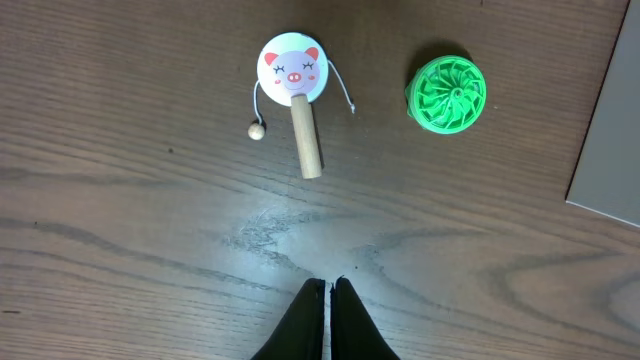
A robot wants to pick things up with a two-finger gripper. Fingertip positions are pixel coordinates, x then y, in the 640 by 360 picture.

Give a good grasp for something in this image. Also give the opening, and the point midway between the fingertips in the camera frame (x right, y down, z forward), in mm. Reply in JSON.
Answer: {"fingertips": [[240, 98], [353, 73]], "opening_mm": 83, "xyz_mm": [-19, -68, 235]}

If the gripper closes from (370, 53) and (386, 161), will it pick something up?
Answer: No

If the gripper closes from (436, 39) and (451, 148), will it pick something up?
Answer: Yes

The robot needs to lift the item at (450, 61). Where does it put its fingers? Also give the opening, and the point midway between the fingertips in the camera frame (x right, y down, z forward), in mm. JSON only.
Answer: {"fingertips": [[435, 44], [443, 146]], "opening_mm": 73, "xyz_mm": [85, -61, 235]}

